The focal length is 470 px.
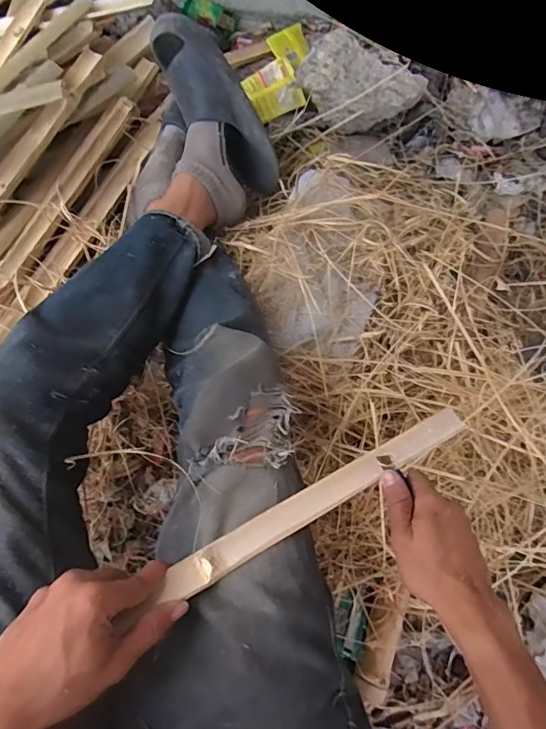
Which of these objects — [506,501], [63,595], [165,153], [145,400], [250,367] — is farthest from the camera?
[165,153]

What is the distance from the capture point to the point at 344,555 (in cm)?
63.3

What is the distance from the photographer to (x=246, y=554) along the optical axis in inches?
16.44

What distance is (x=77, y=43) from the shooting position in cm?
83.6

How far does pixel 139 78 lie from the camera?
831 mm

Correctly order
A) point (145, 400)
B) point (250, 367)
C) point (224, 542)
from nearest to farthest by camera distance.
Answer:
point (224, 542)
point (250, 367)
point (145, 400)

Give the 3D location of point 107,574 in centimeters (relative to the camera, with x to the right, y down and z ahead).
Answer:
(-12.9, 16.5, 36.9)

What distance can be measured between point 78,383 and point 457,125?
908 mm

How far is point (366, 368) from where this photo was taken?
0.681 m

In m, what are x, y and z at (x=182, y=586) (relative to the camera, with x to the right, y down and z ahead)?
(-0.076, 0.185, 0.393)

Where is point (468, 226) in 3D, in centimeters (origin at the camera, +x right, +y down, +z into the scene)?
(31.5, -22.3, 76.0)

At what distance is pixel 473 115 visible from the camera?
0.944 meters

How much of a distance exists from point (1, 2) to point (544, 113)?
3.570 feet

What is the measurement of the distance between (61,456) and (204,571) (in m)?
0.175

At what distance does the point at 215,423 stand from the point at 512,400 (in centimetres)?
42.9

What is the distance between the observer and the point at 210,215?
27.99 inches

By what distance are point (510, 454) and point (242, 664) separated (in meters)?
0.478

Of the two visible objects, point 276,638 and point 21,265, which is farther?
point 21,265

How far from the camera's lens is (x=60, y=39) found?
31.46 inches

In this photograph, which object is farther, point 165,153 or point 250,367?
point 165,153

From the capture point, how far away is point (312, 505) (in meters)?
0.448

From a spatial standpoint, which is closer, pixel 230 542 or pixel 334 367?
pixel 230 542

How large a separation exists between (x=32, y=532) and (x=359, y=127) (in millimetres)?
917
